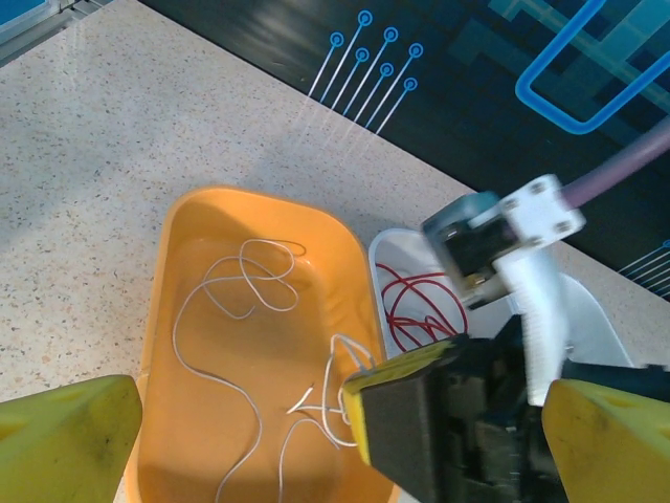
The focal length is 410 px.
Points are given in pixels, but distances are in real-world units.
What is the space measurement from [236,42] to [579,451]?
1.883 ft

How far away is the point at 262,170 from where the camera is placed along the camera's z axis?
1.449 ft

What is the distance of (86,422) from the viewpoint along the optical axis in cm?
7.6

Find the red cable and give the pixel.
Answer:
[419,314]

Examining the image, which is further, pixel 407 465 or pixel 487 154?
pixel 487 154

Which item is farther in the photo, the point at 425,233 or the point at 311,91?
the point at 311,91

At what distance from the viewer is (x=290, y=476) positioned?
11.14 inches

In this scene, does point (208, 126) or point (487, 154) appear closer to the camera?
point (208, 126)

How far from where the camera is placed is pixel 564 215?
12.4 cm

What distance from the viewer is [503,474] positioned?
0.405 feet

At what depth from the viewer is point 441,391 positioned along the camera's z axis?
0.15 m

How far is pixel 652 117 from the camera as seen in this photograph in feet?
1.69

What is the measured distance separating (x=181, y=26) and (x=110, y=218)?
321 millimetres

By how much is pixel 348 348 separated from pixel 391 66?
0.37 meters

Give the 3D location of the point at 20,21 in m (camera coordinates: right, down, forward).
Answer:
(-0.334, -0.243, 0.429)

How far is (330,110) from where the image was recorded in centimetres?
56.9

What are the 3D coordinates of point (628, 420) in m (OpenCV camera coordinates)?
(0.051, 0.029, 0.070)

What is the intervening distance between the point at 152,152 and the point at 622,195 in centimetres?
63.9
